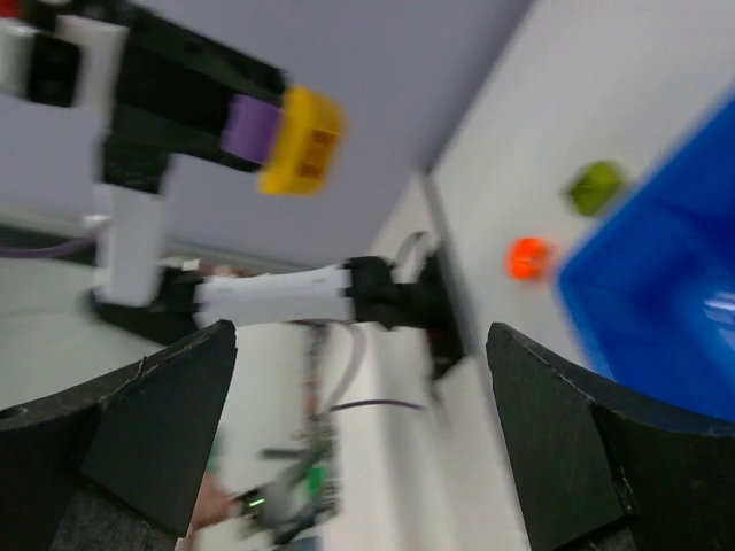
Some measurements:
Distance from camera: which is greater, the spot at pixel (156, 465) or the spot at pixel (593, 495)? Tell me briefly. The spot at pixel (156, 465), I'd say.
What distance separates the spot at pixel (5, 310) from the spot at pixel (280, 513)? Tell me briefly. approx 2173 mm
What depth would a depth sensor at the camera report for the spot at pixel (314, 25)? Tell me briefly. Close to 644 mm.
ok so the spot at pixel (5, 310) and the spot at pixel (56, 35), which one is further away from the camera in this shot
Tell me briefly. That would be the spot at pixel (5, 310).
Not the pixel distance, the real one: how far is the spot at pixel (495, 328) from the spot at pixel (593, 495)? Tell me briefly. 68 mm
